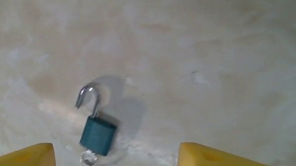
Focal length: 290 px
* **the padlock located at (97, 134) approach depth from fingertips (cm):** 10.2
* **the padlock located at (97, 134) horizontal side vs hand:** left
